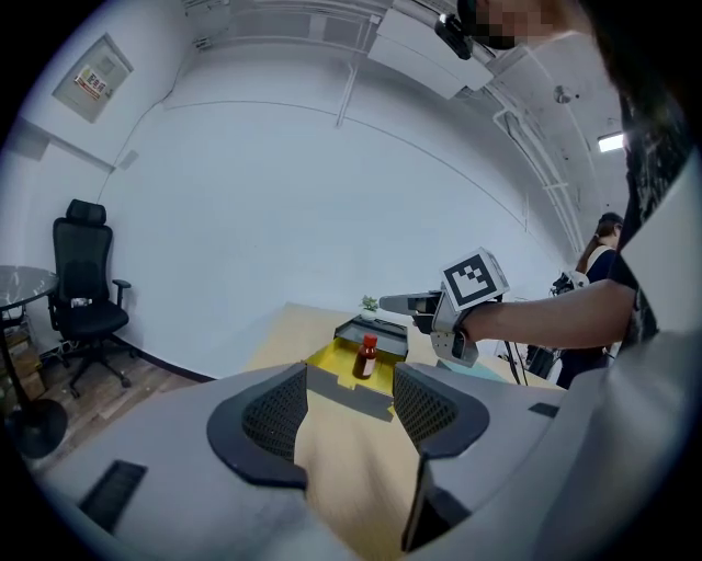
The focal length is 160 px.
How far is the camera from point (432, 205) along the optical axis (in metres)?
1.176

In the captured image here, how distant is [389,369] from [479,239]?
1.604 metres

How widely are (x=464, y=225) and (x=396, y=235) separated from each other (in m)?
0.736

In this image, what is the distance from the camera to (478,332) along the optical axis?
19.3cm

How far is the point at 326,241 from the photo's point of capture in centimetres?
100.4

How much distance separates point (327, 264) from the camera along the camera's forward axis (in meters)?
1.017

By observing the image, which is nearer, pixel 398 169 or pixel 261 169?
pixel 261 169

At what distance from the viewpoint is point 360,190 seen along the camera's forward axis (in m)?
1.027

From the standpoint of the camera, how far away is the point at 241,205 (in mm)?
854

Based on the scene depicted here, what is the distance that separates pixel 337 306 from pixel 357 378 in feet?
2.323

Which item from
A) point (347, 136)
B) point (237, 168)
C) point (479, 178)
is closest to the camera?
point (237, 168)

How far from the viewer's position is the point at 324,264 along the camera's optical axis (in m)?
1.012

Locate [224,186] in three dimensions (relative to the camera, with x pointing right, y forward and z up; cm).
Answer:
(-80.8, 80.8, 59.7)

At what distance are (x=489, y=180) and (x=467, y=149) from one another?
42.5 cm

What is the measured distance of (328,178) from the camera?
3.181ft

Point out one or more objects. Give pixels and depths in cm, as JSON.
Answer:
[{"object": "bottle", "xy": [364, 357], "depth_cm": 34.9}]

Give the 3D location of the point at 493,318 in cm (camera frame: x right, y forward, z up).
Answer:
(18.6, 17.8, -5.0)

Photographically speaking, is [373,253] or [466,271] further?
[373,253]
